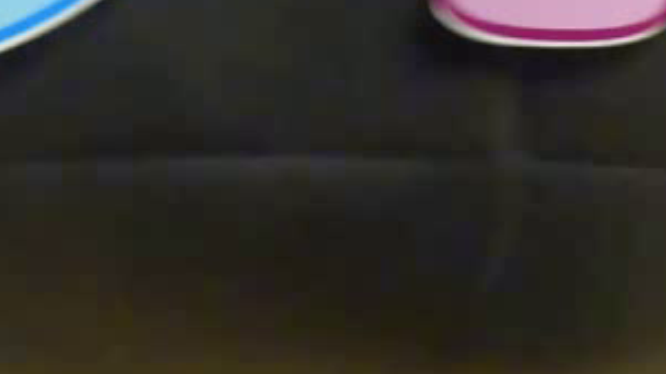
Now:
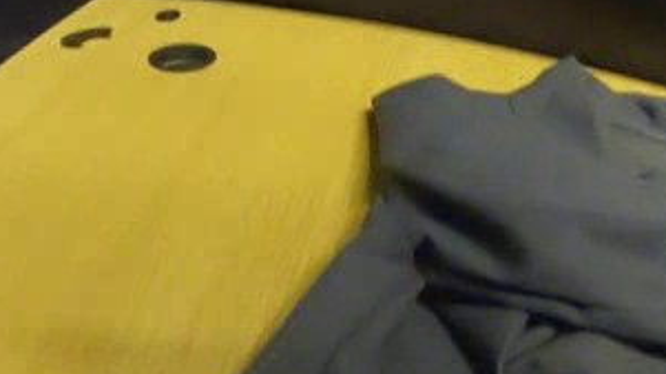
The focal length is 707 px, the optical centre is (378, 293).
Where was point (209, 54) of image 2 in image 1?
out of view
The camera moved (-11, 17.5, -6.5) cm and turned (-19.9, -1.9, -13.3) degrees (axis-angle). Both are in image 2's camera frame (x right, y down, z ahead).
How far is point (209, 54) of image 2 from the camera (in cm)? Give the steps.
Same point in image 1: out of view, so can't triangulate
Depth by eye: about 52.4 cm
